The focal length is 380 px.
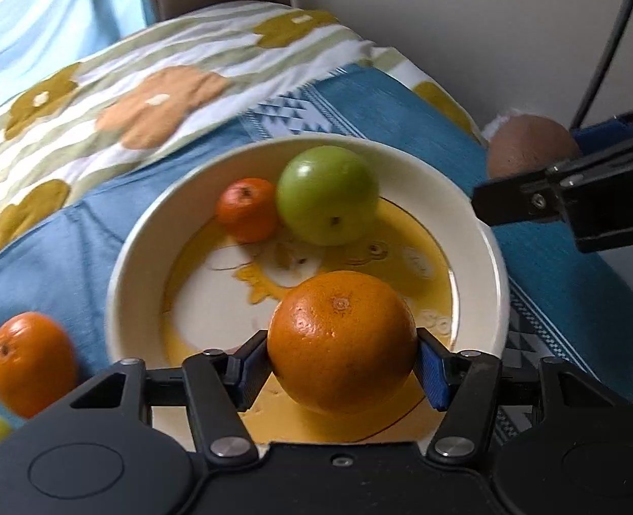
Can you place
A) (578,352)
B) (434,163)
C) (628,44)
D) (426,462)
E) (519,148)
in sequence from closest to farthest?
(426,462), (519,148), (578,352), (434,163), (628,44)

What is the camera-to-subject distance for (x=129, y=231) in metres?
0.244

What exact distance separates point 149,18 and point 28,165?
0.847m

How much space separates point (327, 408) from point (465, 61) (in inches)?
34.74

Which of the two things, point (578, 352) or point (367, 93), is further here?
point (367, 93)

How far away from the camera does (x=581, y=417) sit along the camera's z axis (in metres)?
0.060

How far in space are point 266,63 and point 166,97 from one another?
224 millimetres

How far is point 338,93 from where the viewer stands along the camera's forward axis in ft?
1.009

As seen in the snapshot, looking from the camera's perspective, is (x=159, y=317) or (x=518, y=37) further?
(x=518, y=37)

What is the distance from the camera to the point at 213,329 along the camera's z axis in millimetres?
194

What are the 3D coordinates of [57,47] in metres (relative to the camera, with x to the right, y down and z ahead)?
(-0.985, -0.769, 1.004)

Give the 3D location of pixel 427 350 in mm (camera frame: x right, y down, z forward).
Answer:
(36, 31, 119)

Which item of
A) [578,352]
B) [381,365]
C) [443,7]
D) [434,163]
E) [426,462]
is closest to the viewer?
[426,462]

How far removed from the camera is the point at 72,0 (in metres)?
0.922

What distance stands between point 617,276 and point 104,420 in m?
0.259

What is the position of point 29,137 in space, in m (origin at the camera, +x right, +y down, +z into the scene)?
(-0.711, -0.287, 0.698)

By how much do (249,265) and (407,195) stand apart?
0.103m

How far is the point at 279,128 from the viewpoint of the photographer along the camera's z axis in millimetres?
295

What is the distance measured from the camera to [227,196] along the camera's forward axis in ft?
0.691

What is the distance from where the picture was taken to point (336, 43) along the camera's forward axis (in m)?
0.704

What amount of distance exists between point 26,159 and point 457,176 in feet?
2.821

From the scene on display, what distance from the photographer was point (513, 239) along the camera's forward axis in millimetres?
212

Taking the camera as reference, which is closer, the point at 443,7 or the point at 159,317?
the point at 159,317
